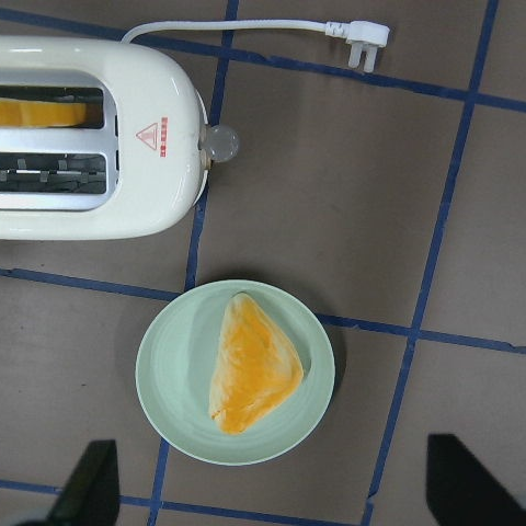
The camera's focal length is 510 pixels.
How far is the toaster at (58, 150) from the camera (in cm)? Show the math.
Actual span ≈ 12.5 cm
Edge pixels: (58, 37), (58, 239)
Span in pixels = 239 − 37 = 202 px
Depth = focal length × actual span / span in pixels = 510 × 12.5 / 202 = 31.6 cm
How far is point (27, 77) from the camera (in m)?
0.314
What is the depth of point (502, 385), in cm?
53.7
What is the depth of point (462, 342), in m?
0.527
